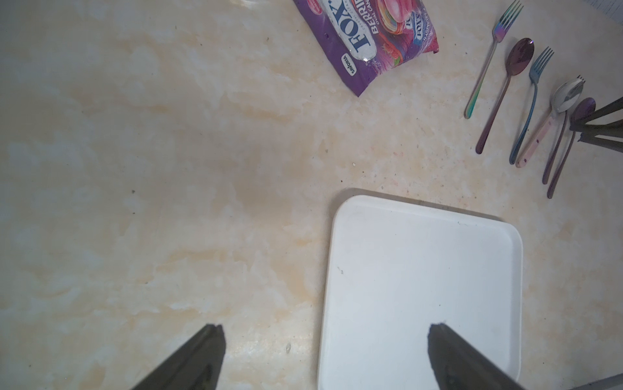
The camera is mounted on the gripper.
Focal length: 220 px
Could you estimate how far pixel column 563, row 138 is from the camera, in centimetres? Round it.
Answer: 39
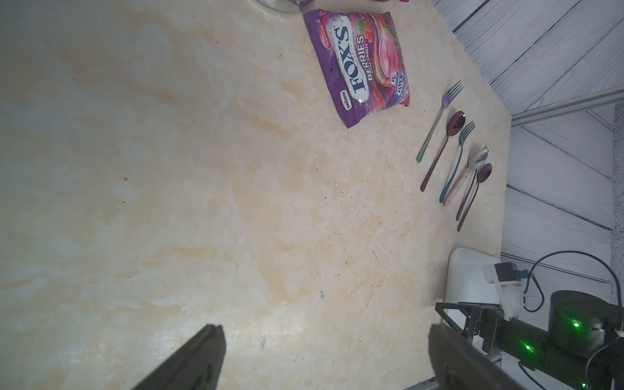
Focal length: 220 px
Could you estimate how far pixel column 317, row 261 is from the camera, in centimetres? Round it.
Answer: 28
